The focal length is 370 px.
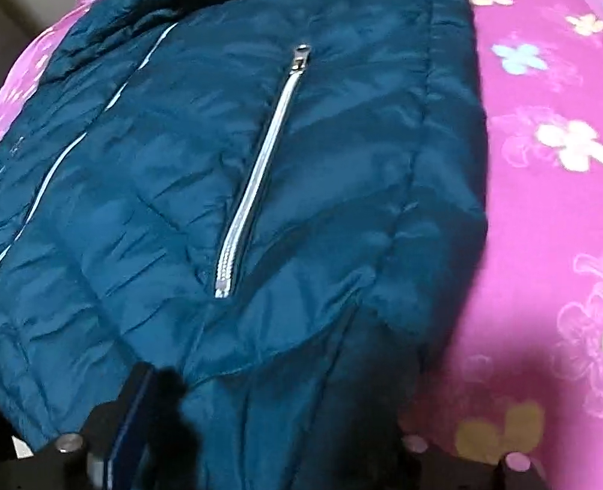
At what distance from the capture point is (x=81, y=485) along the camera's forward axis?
0.187ft

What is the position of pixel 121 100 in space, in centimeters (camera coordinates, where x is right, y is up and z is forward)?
(-13.5, 11.7, 24.8)

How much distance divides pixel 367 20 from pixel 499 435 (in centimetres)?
22.0

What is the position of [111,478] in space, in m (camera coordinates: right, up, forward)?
(-0.039, -0.050, 0.060)

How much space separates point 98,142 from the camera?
217mm

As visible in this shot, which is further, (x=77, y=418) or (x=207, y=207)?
(x=207, y=207)

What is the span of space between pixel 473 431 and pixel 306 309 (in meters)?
0.071

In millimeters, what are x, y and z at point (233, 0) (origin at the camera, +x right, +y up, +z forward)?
(-52, 233, 289)

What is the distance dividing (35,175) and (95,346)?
0.191 metres

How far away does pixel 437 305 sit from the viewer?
10.8cm

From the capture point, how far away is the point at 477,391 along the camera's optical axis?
0.353 feet

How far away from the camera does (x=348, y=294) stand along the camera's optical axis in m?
0.111

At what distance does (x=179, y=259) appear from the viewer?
14.7 cm

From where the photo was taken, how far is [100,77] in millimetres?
300

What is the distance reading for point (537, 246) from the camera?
126 mm

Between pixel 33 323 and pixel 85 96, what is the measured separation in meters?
0.238

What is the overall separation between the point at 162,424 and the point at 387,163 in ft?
0.402

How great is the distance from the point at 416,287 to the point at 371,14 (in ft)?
0.586

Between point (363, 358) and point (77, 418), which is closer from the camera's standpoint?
point (363, 358)

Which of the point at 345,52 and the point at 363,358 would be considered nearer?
the point at 363,358

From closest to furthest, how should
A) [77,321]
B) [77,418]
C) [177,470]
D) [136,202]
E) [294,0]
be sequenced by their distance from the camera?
[177,470] < [77,418] < [77,321] < [136,202] < [294,0]

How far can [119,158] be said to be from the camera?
195mm

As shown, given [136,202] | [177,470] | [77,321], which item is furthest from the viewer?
[136,202]
